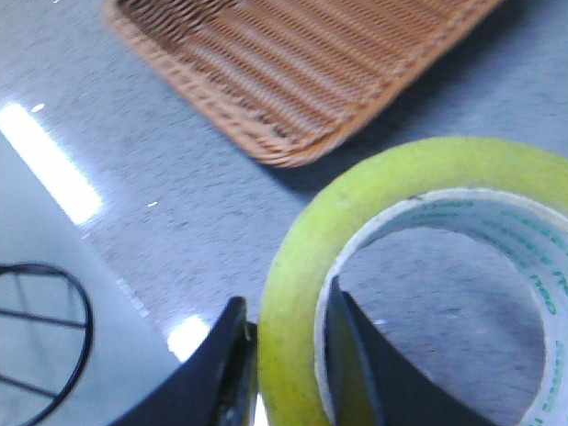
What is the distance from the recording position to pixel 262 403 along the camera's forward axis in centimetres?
10.9

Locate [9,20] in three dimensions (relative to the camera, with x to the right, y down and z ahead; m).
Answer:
(-0.289, -0.203, 0.475)

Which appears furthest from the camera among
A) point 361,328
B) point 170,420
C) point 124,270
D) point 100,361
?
point 100,361

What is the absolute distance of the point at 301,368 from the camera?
107 mm

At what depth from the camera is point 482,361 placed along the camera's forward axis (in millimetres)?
274

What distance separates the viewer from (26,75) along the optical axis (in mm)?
435

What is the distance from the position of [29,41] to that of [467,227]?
0.478 m

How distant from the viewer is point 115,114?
0.398 m

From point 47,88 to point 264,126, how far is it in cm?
22.2

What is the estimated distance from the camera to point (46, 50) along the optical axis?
0.447 m

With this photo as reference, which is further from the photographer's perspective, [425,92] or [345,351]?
[425,92]

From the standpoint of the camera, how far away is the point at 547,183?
0.115m

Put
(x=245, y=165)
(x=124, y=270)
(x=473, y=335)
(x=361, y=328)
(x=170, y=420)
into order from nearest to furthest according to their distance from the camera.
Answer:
(x=170, y=420) → (x=361, y=328) → (x=473, y=335) → (x=124, y=270) → (x=245, y=165)

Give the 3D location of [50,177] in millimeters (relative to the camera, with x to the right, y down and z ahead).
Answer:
(-194, -29, 378)

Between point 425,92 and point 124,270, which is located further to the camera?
point 425,92

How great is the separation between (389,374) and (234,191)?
0.905 ft

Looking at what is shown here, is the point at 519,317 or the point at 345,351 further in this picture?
the point at 519,317

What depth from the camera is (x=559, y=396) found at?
13.2 cm

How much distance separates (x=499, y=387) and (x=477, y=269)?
72 mm

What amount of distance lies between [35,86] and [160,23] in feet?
0.450

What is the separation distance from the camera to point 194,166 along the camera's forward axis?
0.362 metres

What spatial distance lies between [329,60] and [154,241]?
205 millimetres

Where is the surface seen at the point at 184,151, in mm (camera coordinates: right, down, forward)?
(-82, -50, 370)
